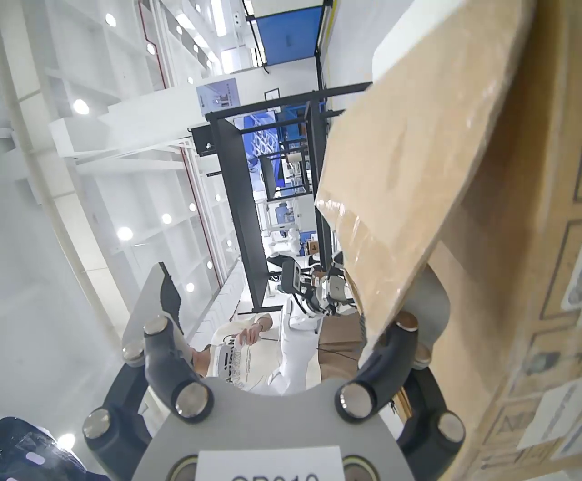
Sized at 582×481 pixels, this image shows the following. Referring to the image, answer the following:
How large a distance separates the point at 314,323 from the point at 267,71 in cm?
418.6

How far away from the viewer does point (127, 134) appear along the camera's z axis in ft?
10.736

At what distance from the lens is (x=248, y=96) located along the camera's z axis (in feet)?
11.306

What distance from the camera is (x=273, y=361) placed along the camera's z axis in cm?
98.0

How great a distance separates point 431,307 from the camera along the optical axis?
0.252 ft

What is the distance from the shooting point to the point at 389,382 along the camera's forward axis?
6.1 centimetres

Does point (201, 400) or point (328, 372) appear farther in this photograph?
point (328, 372)

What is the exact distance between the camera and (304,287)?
1.648 feet

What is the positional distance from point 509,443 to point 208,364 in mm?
1151

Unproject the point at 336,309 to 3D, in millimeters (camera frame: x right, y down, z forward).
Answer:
(107, 132, 448)

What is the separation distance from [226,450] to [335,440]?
2.6cm

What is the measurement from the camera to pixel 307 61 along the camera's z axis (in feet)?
11.108

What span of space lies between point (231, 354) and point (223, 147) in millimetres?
881

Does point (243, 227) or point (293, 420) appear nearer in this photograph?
point (293, 420)

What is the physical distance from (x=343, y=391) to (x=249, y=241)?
0.838 meters

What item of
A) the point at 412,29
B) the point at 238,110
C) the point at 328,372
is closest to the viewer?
the point at 412,29

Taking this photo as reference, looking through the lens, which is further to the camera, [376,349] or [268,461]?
[376,349]

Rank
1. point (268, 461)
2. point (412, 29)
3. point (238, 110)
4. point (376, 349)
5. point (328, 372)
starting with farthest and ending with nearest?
point (328, 372)
point (238, 110)
point (412, 29)
point (376, 349)
point (268, 461)

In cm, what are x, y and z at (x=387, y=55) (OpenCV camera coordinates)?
(21.9, -40.3, 42.4)

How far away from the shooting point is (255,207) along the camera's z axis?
3.382 feet

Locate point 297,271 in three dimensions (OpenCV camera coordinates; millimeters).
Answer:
(28, 58, 471)

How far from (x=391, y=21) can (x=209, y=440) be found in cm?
215.8

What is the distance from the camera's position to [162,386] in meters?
0.063
